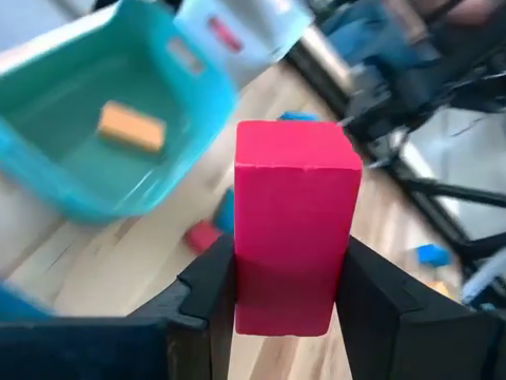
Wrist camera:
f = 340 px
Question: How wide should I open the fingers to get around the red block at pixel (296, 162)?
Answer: 2.8 centimeters.

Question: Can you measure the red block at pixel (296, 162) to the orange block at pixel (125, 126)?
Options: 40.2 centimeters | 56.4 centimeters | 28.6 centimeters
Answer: 28.6 centimeters

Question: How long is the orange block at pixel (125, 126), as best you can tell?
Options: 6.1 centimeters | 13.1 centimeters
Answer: 6.1 centimeters

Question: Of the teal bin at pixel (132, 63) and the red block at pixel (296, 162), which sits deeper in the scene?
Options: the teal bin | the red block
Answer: the teal bin

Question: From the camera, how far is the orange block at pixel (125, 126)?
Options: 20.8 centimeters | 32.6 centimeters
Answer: 32.6 centimeters

